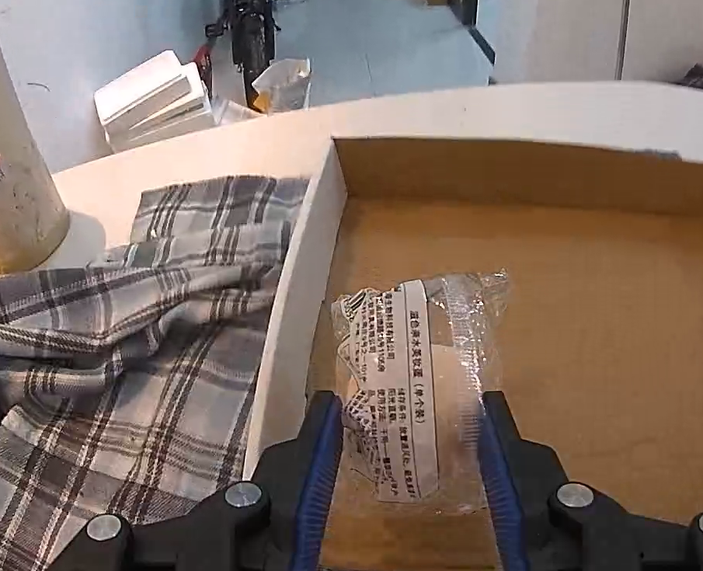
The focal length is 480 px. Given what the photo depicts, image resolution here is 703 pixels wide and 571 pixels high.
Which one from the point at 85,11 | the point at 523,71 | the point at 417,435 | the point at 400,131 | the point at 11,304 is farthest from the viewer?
the point at 523,71

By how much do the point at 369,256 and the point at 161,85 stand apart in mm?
1062

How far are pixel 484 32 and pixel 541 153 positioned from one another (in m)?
2.269

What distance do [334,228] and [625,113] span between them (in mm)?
271

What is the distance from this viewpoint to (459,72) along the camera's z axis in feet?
6.053

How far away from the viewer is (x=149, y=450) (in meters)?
0.183

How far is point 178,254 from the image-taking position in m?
0.249

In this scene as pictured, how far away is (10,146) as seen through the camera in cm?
21.8

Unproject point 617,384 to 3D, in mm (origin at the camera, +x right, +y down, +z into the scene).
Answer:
(110, 42, 175)

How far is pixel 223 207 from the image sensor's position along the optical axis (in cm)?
27.4

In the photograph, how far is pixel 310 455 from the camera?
90 mm

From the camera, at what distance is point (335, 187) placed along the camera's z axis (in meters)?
0.226

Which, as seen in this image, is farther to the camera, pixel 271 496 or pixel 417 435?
pixel 417 435

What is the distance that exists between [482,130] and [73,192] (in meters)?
0.306

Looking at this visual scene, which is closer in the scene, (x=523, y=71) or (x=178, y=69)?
(x=178, y=69)

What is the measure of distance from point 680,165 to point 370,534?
0.222 meters

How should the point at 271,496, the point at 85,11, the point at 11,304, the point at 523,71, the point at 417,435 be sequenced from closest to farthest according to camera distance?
1. the point at 271,496
2. the point at 417,435
3. the point at 11,304
4. the point at 85,11
5. the point at 523,71

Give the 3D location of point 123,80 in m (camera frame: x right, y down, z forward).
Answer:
(-0.620, -0.533, 1.080)

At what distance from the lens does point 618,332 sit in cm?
18.8

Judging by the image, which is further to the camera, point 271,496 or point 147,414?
point 147,414

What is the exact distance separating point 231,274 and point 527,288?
0.139 meters

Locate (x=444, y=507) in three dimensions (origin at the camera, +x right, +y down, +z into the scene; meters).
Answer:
(0.022, 0.055, 0.108)

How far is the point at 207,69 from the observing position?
54.61 inches
